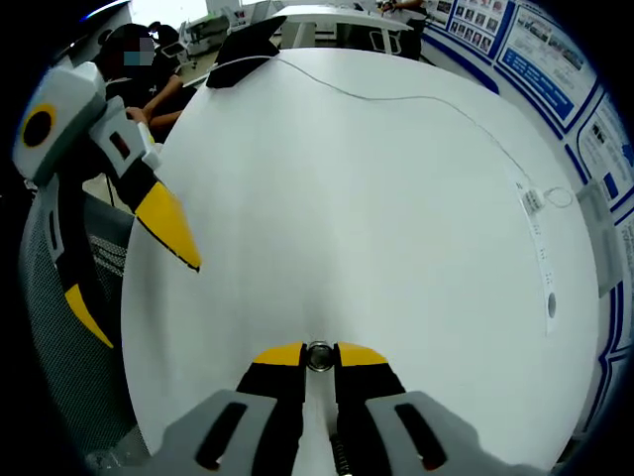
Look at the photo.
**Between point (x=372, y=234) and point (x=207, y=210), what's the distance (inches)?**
7

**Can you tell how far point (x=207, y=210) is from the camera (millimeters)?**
191

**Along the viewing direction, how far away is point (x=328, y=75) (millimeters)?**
297

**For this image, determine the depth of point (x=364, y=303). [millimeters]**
165

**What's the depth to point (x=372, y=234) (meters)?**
0.19

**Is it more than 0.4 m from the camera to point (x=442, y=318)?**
no

